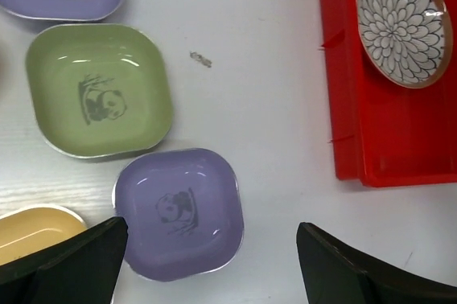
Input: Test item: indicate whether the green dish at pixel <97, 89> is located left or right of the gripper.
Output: left
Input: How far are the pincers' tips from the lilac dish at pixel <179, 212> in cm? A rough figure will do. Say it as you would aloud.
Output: twenty-four centimetres
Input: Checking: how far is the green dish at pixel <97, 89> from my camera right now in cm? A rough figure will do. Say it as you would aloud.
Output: thirty-six centimetres
